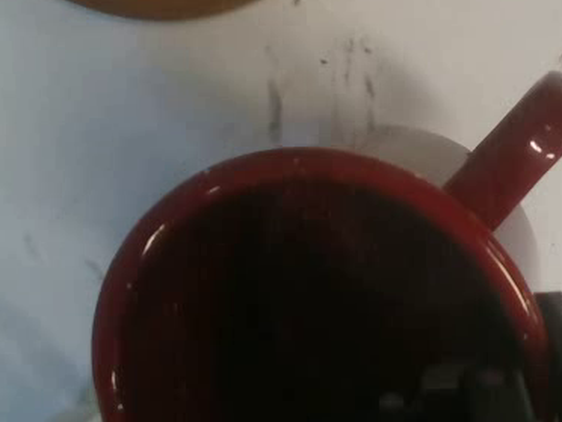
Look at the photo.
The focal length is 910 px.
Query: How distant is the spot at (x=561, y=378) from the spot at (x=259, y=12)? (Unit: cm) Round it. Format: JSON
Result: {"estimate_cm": 20}
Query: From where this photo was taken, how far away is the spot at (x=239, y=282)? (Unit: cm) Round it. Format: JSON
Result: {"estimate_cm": 23}
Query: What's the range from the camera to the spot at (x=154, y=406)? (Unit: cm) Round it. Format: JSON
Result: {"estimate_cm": 20}
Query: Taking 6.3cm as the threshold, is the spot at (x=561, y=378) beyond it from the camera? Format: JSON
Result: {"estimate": true}
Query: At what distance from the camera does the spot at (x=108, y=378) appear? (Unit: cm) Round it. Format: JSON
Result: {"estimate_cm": 18}
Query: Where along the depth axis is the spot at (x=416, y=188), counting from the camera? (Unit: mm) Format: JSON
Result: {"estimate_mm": 158}
